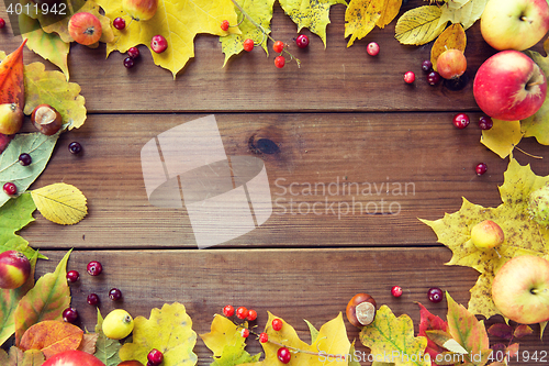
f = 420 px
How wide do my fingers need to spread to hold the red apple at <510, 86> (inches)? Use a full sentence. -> Side to side, the width of the red apple at <510, 86> is about 2.6 inches.
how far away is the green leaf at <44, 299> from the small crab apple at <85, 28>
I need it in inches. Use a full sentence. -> The straight-line distance between the small crab apple at <85, 28> and the green leaf at <44, 299> is 10.1 inches.
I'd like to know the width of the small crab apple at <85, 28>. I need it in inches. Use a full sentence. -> The span of the small crab apple at <85, 28> from edge to edge is 1.2 inches.
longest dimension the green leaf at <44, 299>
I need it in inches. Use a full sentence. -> The real-world length of the green leaf at <44, 299> comes to approximately 4.1 inches.
